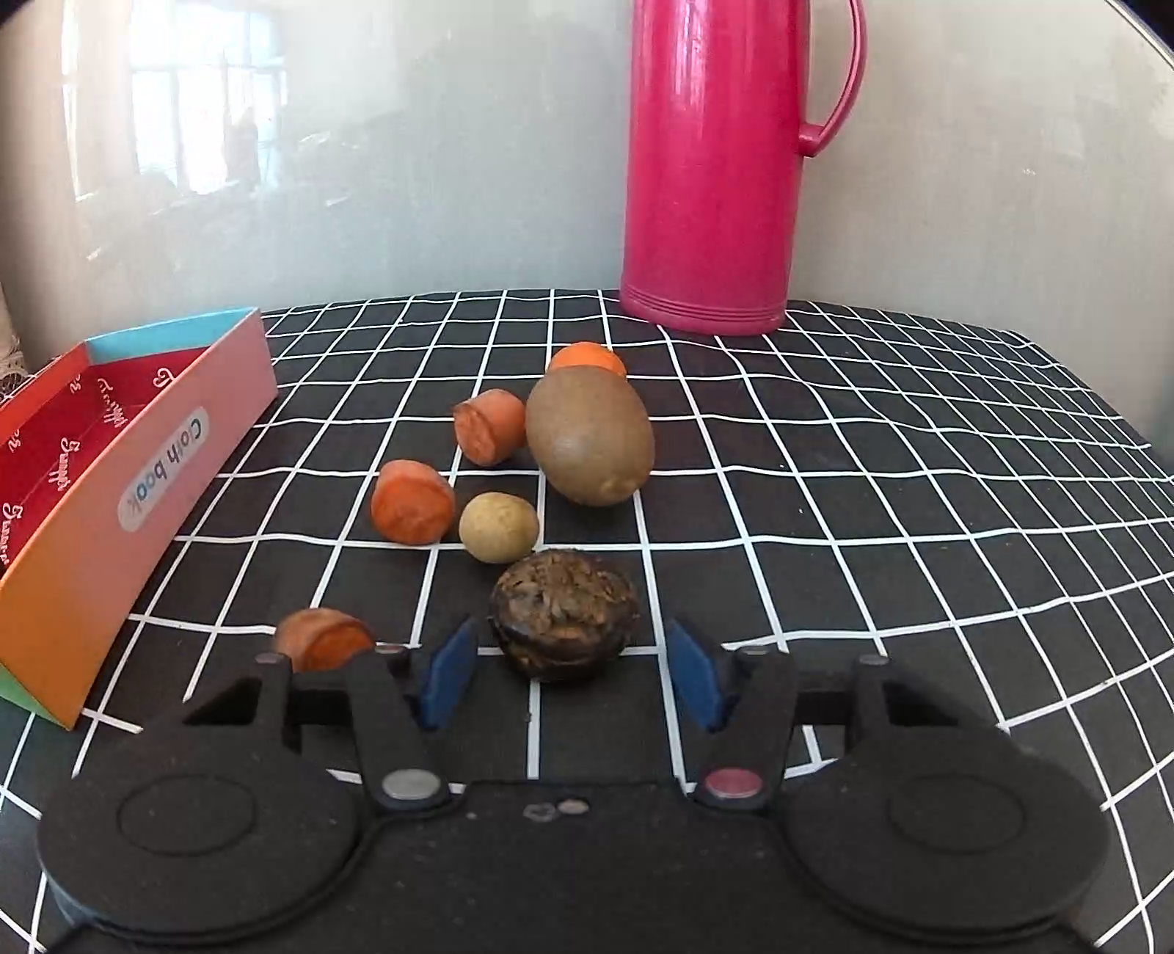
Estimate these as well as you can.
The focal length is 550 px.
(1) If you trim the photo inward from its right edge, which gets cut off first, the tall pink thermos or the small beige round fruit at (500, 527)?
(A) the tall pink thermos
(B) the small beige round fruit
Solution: A
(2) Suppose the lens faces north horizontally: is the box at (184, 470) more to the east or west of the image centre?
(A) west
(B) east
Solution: A
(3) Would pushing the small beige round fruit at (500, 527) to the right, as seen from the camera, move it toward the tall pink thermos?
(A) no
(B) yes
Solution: B
